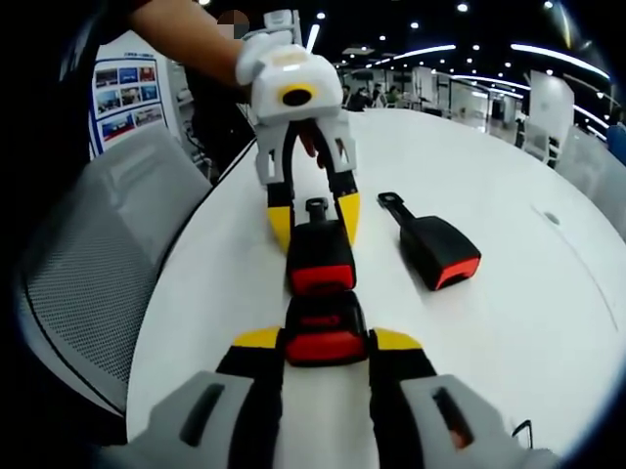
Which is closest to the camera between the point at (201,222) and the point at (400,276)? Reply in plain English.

Between the point at (201,222) and the point at (400,276), the one closer to the camera is the point at (400,276).

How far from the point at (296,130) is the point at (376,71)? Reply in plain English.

distance from the point at (376,71) to the point at (296,130) is roughly 655.3 cm

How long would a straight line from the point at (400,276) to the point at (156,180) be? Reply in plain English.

The segment joining the point at (400,276) and the point at (156,180) has a length of 38.1 cm.

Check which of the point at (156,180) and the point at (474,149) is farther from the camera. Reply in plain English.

Measured from the camera, the farther of the point at (156,180) and the point at (474,149) is the point at (474,149).

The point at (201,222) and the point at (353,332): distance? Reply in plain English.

The 3D distance between the point at (201,222) and the point at (353,332) comes to 27.0 cm.

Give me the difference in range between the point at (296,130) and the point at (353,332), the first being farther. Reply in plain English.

The point at (296,130) is more remote from the camera than the point at (353,332) by 8.4 cm.

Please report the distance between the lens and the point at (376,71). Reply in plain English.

The camera's distance to the point at (376,71) comes out to 438.0 cm.

